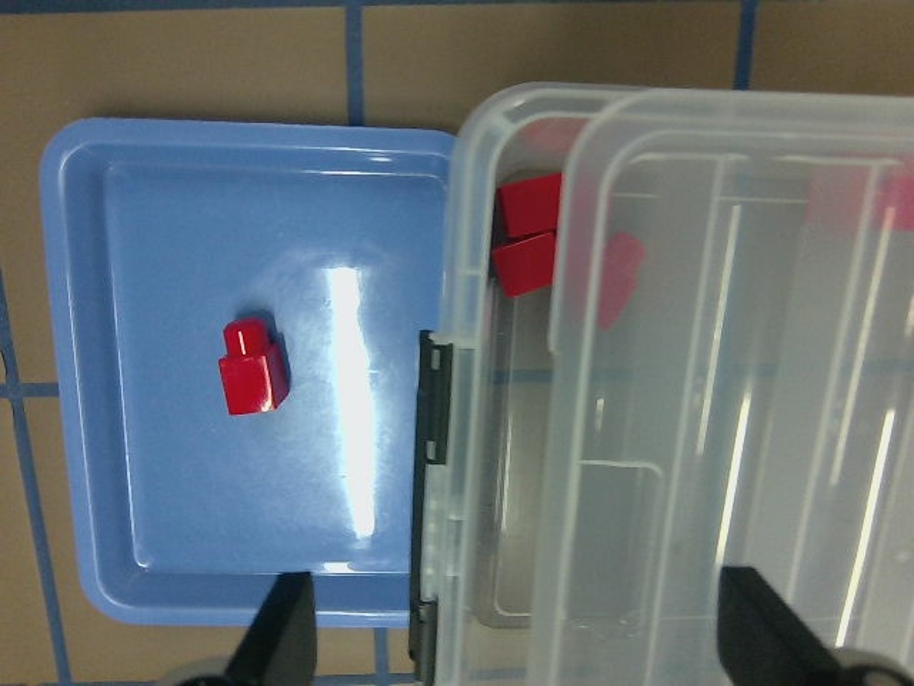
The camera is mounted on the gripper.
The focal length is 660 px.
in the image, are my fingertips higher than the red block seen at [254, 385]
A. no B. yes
A
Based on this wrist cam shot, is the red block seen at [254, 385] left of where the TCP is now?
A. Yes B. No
A
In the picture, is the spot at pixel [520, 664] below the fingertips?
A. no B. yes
B
